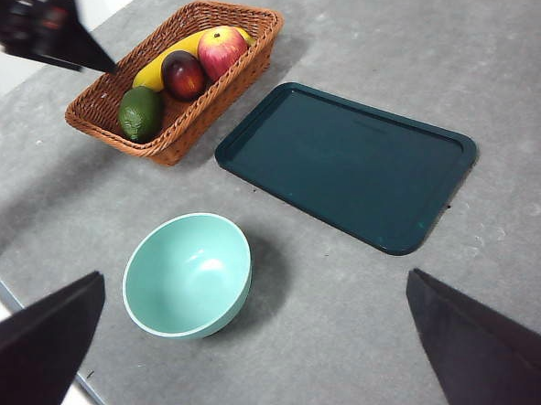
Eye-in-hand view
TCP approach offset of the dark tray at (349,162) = 33.9 centimeters.
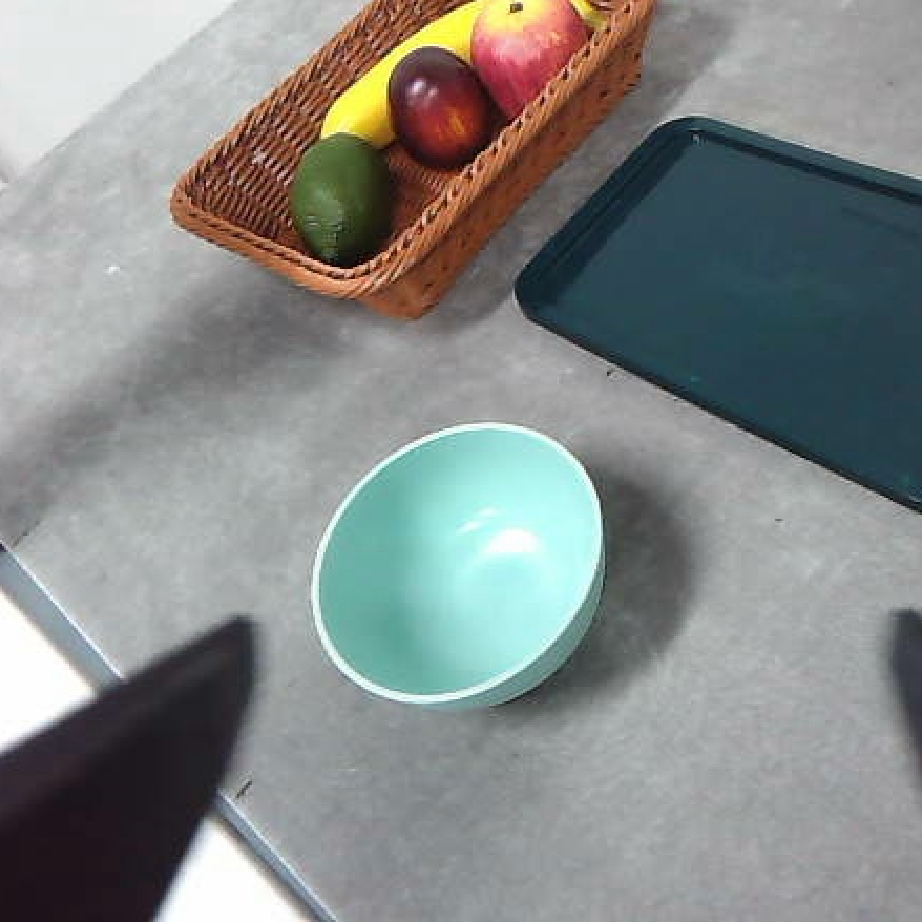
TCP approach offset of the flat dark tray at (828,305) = 33.7 centimeters.
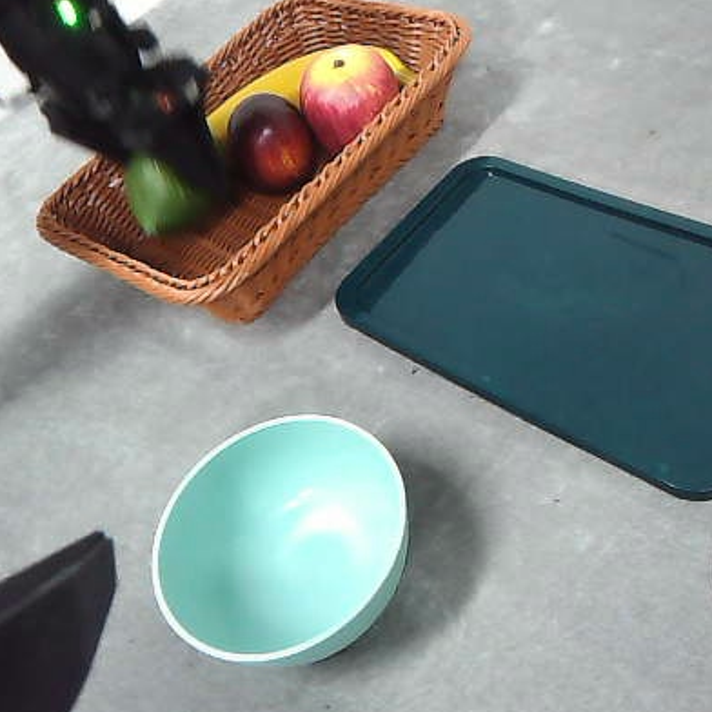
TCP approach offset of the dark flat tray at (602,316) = 33.7 centimeters.
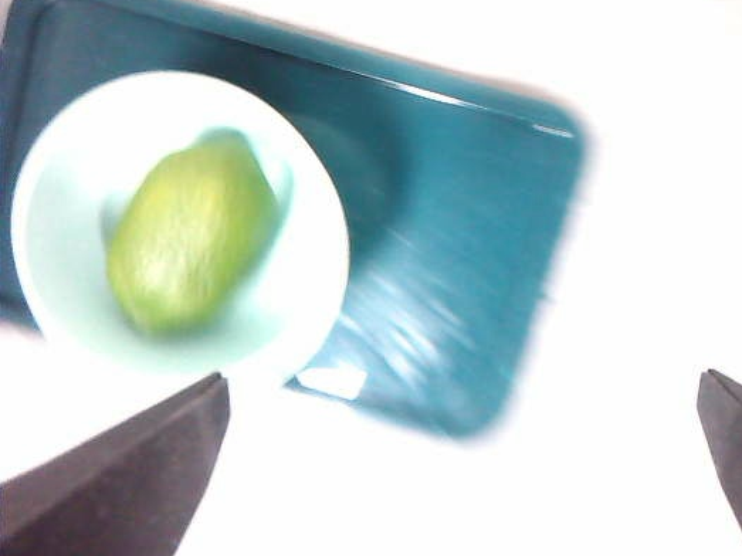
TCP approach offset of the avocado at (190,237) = 11.3 centimeters.
